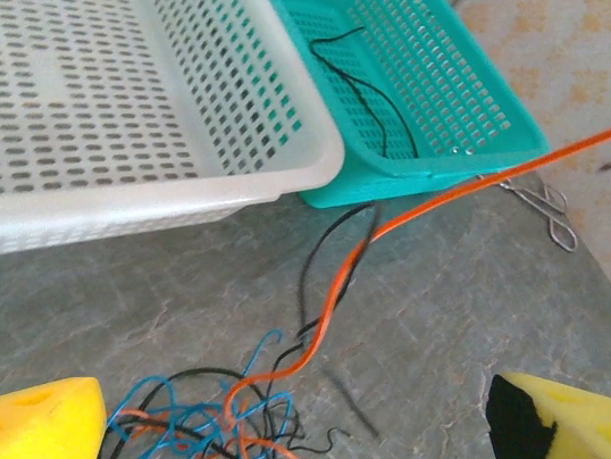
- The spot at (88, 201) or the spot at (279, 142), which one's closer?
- The spot at (88, 201)
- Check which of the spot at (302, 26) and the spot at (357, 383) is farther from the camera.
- The spot at (302, 26)
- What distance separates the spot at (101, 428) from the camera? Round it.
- 4in
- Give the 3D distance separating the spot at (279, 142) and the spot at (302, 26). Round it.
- 11in
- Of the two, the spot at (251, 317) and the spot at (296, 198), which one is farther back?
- The spot at (296, 198)
